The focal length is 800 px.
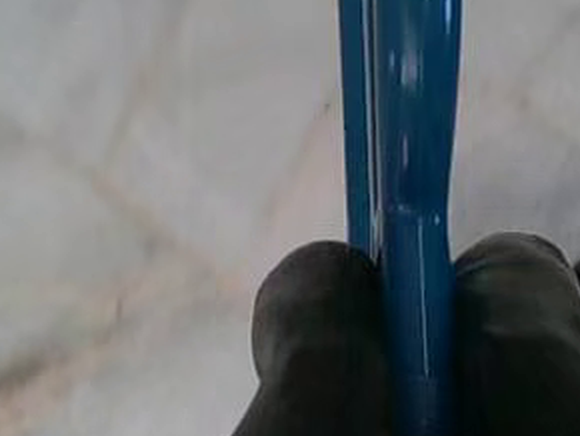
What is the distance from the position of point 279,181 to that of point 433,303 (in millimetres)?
546

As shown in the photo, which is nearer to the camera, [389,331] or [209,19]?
[389,331]

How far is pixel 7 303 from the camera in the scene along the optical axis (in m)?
0.679

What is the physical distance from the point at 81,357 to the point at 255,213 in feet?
0.610

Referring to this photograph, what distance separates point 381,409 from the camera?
67 mm

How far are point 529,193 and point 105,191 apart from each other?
331 millimetres

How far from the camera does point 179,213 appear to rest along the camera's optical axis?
63.8cm

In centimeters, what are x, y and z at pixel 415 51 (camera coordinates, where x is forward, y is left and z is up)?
(7.5, -1.2, 1.6)

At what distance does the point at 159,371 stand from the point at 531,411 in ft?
1.974

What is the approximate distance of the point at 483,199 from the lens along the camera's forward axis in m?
0.591

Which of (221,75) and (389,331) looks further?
(221,75)

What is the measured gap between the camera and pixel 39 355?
26.13 inches

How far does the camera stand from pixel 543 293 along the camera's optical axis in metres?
0.078

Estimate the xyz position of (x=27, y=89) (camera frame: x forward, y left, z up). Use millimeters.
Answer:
(674, 213, 104)

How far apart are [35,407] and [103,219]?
165mm

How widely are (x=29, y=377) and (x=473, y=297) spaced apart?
2.103 ft

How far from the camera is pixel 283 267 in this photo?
93 mm

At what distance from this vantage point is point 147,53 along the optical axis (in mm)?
644

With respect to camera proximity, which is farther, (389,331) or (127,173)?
(127,173)

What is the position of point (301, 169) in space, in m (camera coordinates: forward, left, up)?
(0.618, -0.009, 0.037)

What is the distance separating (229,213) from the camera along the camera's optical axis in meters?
0.630
